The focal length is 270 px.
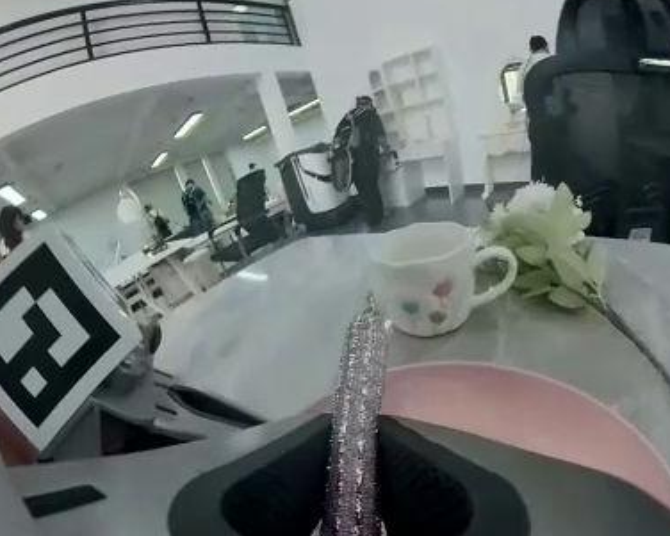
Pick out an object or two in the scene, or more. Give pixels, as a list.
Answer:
- silver mesh scrubber (350,392)

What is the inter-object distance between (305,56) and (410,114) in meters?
1.990

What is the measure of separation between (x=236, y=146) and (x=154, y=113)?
1.465 metres

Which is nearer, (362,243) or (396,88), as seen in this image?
(362,243)

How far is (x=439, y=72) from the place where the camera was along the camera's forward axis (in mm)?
2756

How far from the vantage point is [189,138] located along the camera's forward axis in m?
4.056

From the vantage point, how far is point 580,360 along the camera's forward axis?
160 mm

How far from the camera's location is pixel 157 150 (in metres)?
3.984

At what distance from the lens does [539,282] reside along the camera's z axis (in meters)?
0.231

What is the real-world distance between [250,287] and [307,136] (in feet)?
14.402

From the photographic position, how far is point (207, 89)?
3330mm

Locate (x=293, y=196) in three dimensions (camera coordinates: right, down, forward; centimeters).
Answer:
(-56.9, -96.6, 360.7)

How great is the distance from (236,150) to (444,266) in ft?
16.349

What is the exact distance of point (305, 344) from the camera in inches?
11.99

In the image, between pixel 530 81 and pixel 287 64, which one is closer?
pixel 530 81

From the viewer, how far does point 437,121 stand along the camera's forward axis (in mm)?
3069

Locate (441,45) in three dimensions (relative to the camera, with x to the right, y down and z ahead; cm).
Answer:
(120.3, -267.5, 257.7)
